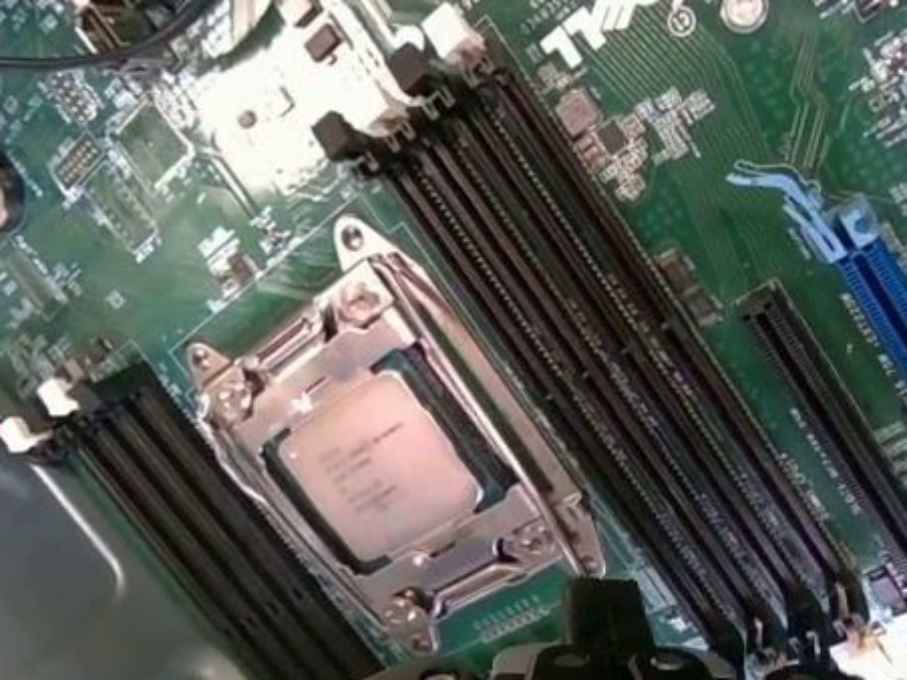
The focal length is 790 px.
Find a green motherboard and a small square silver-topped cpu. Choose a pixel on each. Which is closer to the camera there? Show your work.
Green motherboard: at (698, 43), depth ~ 14.8 cm
Small square silver-topped cpu: at (373, 461), depth ~ 18.9 cm
Comparison: 14.8 < 18.9
Answer: green motherboard
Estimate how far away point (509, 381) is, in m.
0.181
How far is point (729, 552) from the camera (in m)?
0.179
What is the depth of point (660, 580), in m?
0.191
